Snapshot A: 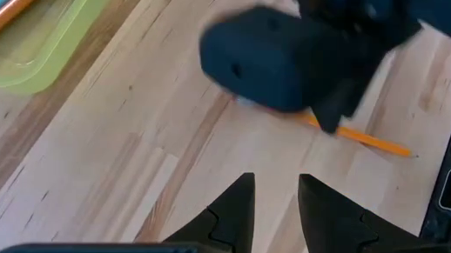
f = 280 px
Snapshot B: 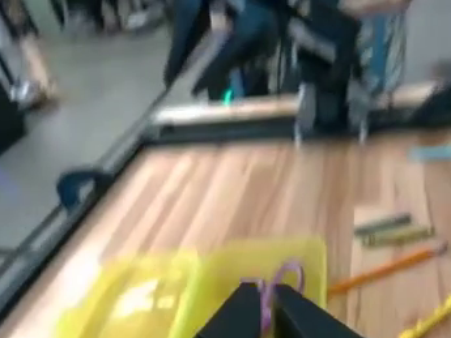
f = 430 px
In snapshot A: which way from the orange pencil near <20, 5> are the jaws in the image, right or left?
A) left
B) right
B

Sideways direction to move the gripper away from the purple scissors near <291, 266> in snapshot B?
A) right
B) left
B

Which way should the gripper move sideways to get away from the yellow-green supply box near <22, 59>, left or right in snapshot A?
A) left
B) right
B

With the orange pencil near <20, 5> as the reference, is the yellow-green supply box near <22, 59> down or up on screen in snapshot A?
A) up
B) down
B

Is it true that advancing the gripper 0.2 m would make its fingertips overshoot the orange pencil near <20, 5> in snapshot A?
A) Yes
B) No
A

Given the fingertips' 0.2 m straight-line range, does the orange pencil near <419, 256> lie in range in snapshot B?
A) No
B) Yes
A

